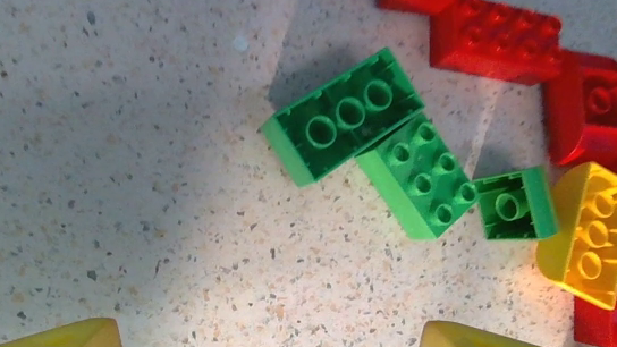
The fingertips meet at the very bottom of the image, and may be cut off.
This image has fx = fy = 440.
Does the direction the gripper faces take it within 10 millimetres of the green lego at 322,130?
No.
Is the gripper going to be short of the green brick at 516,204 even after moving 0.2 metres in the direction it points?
No.
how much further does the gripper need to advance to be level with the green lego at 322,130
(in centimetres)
10.6 centimetres.
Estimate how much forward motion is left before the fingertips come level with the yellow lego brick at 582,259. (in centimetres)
10.2 centimetres.
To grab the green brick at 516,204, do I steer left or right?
Right.
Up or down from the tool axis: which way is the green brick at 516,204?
Down.
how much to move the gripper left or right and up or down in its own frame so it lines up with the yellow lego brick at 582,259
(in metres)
Right by 0.147 metres, then down by 0.053 metres.
